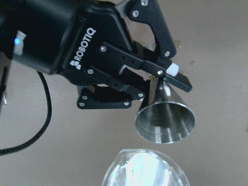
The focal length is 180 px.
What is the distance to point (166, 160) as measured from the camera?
41.8cm

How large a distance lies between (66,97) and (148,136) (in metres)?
0.303

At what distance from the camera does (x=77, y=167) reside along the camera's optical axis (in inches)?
18.50

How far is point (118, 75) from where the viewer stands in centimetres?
16.3

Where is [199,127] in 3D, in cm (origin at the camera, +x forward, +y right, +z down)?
(37.9, 15.8, 7.4)

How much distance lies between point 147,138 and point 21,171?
1.680 ft

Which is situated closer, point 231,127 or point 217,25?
point 217,25

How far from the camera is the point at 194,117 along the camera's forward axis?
13.3 centimetres

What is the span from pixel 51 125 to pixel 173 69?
0.371 m

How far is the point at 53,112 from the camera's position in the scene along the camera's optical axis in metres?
0.429

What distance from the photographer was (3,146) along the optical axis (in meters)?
0.489

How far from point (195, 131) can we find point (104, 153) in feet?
0.717

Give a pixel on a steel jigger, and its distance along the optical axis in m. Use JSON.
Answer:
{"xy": [164, 119], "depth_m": 0.158}

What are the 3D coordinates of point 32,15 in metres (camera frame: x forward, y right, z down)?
(0.112, -0.057, -0.049)

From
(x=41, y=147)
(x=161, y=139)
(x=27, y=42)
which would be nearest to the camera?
(x=27, y=42)

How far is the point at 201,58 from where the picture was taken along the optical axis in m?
0.336

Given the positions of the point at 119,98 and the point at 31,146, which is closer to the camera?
the point at 119,98

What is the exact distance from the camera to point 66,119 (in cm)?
42.9
